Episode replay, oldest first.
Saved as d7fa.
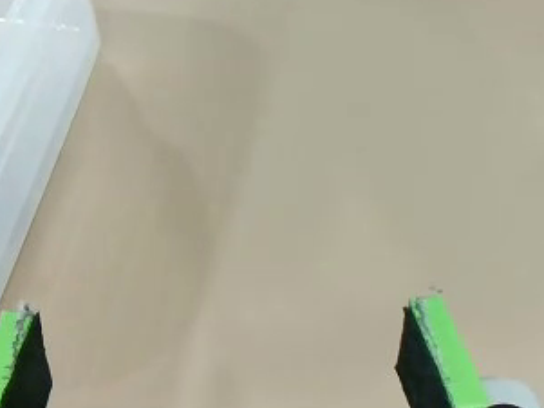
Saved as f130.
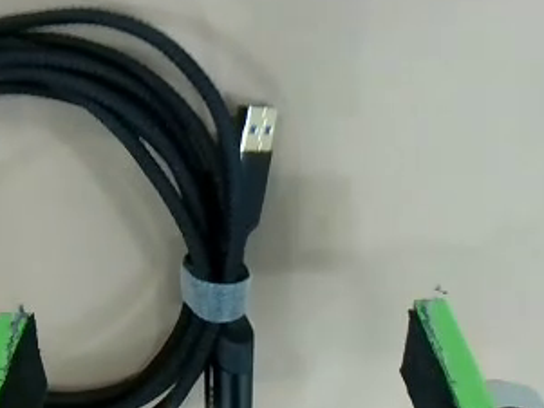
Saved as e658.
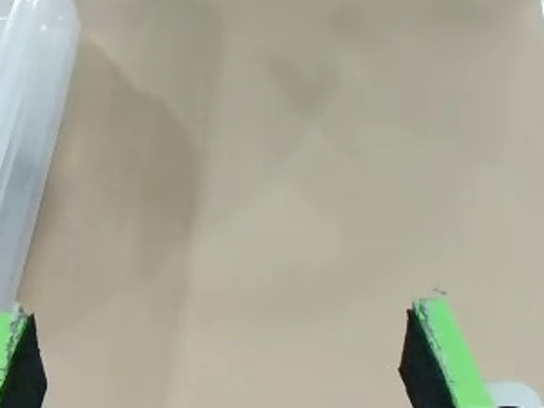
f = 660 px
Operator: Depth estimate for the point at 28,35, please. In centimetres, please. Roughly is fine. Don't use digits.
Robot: thirty-six centimetres
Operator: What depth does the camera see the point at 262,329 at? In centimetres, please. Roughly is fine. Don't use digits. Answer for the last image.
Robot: thirty-eight centimetres
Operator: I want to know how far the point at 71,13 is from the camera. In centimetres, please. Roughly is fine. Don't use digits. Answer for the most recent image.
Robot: forty-five centimetres
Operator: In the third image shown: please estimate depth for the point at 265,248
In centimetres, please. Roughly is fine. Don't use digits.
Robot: forty centimetres
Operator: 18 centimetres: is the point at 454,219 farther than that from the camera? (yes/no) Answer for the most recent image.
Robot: yes
